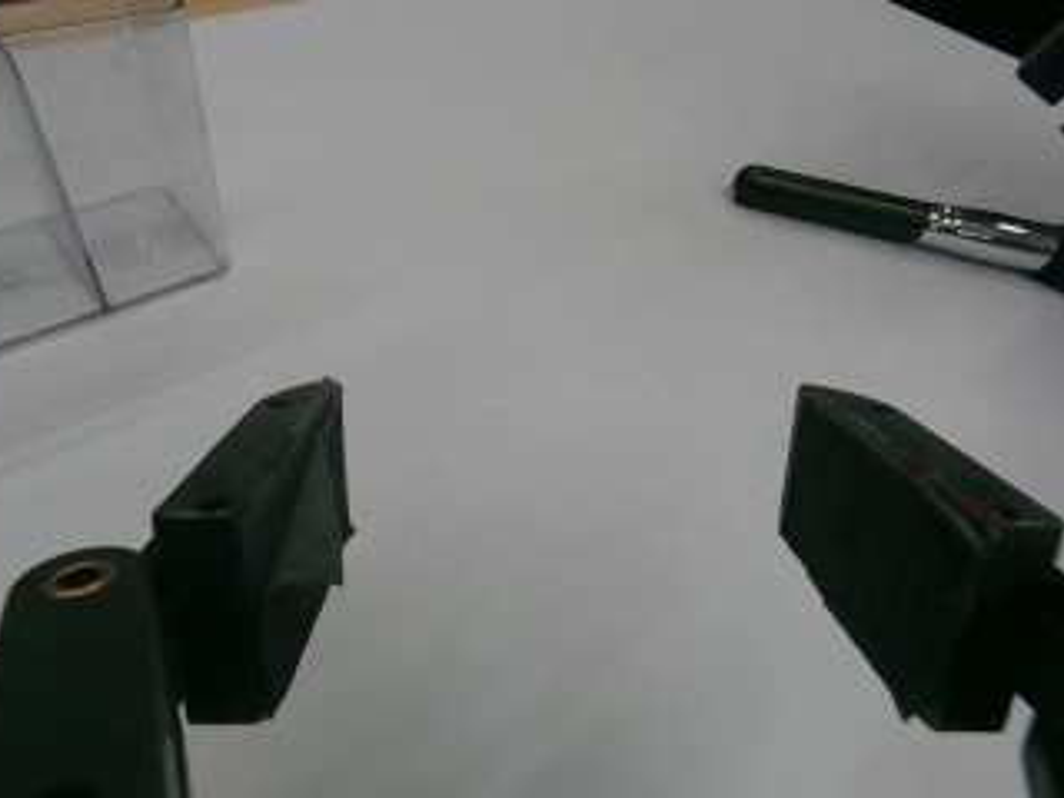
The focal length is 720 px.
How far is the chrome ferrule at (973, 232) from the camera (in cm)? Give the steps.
True size: about 4.9 cm
Edge pixels: (930, 222), (1052, 252)
Size in the image = sqrt((1052 - 930)^2 + (252 - 222)^2) = 126 px
Depth = focal length * true size / size in the image = 720 * 4.9 / 126 = 28.0 cm
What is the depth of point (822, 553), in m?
0.090
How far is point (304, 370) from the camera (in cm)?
21.9
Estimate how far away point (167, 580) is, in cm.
6.8
